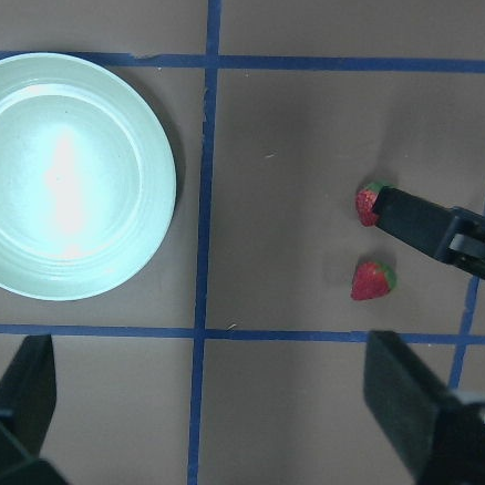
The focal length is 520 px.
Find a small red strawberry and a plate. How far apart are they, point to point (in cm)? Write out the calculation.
Small red strawberry: at (375, 279), depth ~ 43.7 cm
Plate: at (50, 166), depth ~ 42.3 cm
Gap across the image ~ 28.7 cm
Depth gap = 43.7 - 42.3 = 1.4 cm
Straight-line distance = sqrt(gap across the image**2 + depth gap**2) = sqrt(28.7**2 + 1.4**2) = 28.7 cm
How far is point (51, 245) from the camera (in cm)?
44.2
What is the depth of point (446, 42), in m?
0.397
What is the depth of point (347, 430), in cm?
50.1
